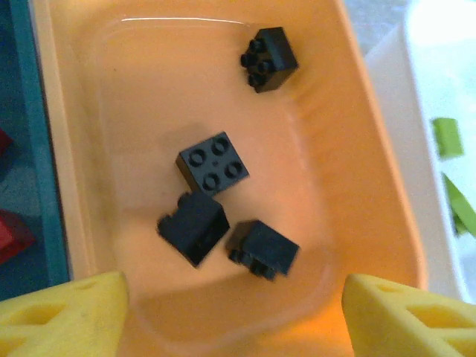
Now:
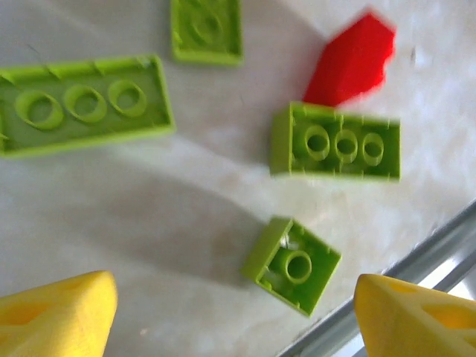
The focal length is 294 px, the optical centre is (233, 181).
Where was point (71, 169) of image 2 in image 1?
out of view
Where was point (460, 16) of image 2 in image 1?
out of view
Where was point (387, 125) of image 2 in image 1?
out of view
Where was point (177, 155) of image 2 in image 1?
out of view
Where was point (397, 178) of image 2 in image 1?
out of view
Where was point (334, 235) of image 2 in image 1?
out of view
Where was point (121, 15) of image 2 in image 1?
out of view
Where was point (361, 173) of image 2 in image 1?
out of view
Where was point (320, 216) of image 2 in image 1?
out of view
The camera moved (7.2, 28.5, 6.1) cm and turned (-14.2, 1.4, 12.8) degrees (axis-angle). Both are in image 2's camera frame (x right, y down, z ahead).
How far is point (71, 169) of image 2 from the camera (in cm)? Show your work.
Match in image 1: out of view, so can't triangulate
Estimated depth ≈ 12.0 cm
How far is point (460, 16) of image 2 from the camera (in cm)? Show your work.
Match in image 1: out of view, so can't triangulate
Estimated depth ≈ 19.9 cm
